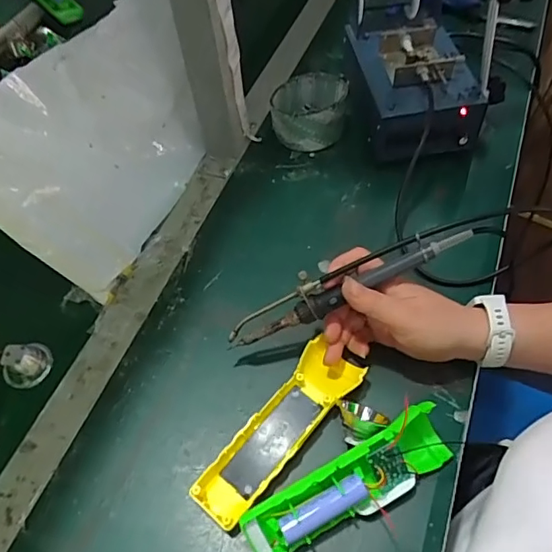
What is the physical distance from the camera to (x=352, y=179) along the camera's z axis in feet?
1.870

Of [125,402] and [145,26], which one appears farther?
[145,26]

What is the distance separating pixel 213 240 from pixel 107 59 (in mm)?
202

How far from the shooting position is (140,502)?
40.2 cm

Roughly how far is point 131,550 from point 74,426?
0.366ft

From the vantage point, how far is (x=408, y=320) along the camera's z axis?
0.396 m

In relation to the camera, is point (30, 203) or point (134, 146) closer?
point (30, 203)

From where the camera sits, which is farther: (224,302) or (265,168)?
(265,168)

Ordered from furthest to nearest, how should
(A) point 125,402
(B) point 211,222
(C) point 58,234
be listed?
(B) point 211,222 > (C) point 58,234 > (A) point 125,402

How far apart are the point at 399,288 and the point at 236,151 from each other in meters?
0.277

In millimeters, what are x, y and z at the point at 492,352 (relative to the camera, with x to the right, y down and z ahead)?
(171, 60, 410)

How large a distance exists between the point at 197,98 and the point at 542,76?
42.1 centimetres

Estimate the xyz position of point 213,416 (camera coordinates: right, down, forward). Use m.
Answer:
(-0.052, 0.117, 0.434)

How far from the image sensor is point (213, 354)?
0.467 metres

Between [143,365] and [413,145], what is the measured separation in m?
0.353

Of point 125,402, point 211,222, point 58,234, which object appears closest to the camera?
point 125,402

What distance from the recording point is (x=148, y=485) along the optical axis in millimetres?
409

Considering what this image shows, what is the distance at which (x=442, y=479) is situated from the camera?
1.286 feet

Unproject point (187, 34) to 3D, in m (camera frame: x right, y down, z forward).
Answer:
(-0.084, -0.229, 0.493)

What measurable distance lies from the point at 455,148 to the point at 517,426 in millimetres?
386

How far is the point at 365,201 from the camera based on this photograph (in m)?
0.553

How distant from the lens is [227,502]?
15.42 inches

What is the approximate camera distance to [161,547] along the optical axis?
0.385 meters
